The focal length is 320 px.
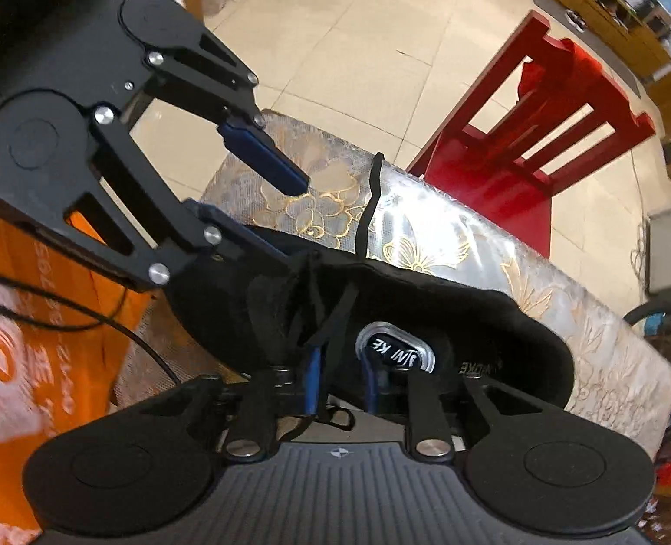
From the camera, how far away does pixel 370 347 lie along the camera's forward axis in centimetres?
17.9

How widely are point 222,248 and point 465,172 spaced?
0.69 m

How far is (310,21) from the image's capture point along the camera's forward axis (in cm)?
118.0

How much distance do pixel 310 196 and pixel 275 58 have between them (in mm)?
1201

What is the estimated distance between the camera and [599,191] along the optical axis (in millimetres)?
1301

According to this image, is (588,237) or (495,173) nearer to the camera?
(495,173)

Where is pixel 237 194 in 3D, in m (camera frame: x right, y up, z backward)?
(-0.083, 0.066, -0.258)

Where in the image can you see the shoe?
[427, 305]

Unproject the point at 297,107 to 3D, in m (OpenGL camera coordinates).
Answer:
(-0.142, 0.612, -1.085)

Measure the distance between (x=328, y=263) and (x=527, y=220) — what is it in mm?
702

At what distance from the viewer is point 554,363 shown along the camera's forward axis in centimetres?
17.0

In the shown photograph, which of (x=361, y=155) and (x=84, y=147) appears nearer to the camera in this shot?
(x=84, y=147)

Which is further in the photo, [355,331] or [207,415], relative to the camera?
[355,331]

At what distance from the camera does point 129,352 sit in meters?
0.23

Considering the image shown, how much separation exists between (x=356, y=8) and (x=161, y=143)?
116.8 cm

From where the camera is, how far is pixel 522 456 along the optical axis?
0.150 feet

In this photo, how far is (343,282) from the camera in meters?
0.18

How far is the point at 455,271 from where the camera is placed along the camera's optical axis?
275 mm
